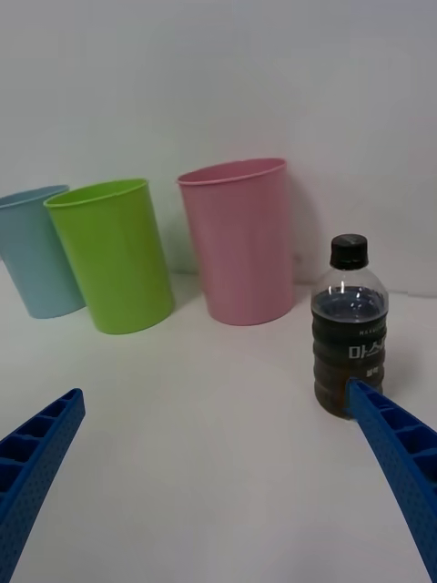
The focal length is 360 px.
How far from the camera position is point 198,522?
0.954 feet

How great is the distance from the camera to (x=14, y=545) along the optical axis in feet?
0.287

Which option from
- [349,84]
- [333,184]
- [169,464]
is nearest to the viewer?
[169,464]

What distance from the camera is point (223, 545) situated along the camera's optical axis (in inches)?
10.71

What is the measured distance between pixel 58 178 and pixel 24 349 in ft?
1.420

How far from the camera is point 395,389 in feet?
1.256

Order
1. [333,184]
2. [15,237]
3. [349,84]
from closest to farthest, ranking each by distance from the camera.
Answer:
[349,84] → [333,184] → [15,237]

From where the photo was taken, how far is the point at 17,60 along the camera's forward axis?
719 millimetres

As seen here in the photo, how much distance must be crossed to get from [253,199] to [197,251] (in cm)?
12.0

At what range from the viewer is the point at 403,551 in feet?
0.818

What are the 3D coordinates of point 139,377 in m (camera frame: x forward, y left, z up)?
(0.475, 0.099, -0.110)

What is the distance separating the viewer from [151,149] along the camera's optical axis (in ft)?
2.171

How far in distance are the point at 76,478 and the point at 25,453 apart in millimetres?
281

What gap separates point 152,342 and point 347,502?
34.4 centimetres

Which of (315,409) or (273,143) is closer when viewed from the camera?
(315,409)

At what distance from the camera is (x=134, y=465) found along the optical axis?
352 mm

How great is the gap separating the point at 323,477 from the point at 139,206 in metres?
0.422

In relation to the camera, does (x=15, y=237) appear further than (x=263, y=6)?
Yes

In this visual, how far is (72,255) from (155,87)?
317 mm

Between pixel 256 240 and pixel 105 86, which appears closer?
pixel 256 240

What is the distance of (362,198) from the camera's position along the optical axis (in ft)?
1.695

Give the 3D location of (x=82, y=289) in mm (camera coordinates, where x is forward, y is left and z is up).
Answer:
(577, 213, 8)

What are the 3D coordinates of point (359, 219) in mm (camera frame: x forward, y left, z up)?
(533, -216, 111)
